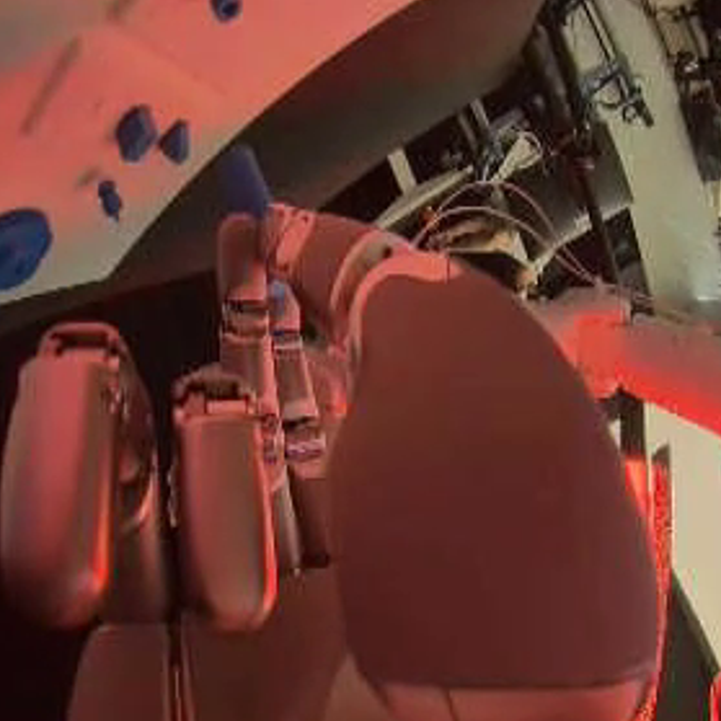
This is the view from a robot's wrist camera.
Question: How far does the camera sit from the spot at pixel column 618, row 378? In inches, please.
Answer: ~15.5 in.

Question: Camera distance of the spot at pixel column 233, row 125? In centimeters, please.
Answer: ~24.9 cm.

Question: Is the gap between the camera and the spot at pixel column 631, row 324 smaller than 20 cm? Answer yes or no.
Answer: No.

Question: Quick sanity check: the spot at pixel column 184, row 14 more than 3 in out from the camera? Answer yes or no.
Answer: Yes.

